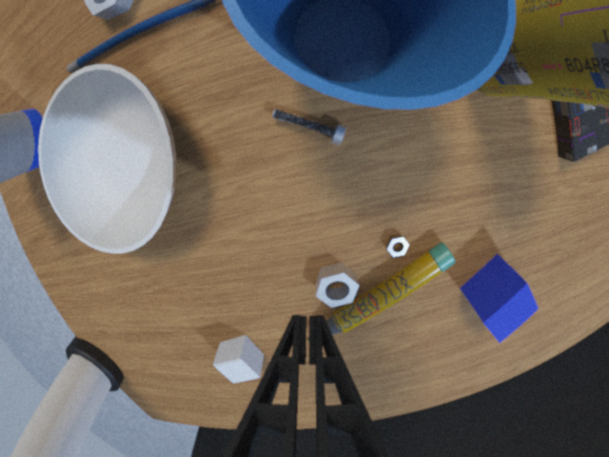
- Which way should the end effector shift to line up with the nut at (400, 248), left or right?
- right
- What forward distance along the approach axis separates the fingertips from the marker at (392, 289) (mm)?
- 63 mm
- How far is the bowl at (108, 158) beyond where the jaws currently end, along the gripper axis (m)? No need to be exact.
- 0.07 m
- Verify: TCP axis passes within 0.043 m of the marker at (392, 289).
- no
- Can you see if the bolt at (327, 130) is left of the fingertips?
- no
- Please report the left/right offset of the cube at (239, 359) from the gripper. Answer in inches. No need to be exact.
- left 2 in
